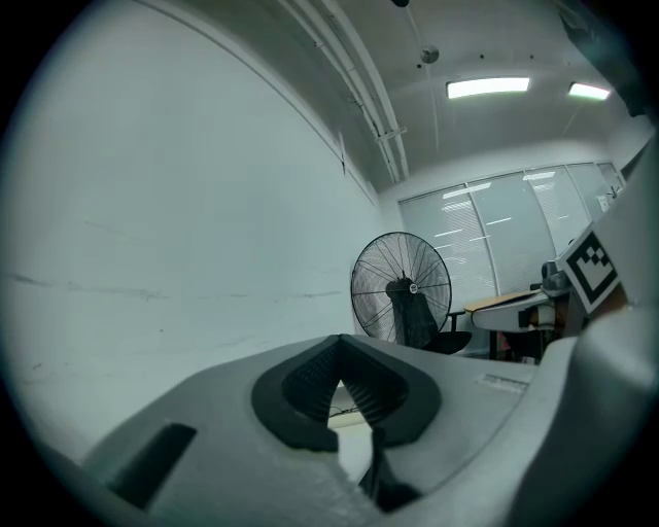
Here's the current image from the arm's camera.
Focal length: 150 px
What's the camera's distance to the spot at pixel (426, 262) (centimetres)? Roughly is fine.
101 cm

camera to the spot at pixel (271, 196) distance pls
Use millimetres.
482 mm

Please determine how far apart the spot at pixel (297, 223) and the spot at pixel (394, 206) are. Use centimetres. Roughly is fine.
207 cm

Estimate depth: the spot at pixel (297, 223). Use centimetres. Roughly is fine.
58 cm

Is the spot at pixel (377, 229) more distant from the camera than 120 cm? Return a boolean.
True

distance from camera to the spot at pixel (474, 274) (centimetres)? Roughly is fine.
155 cm

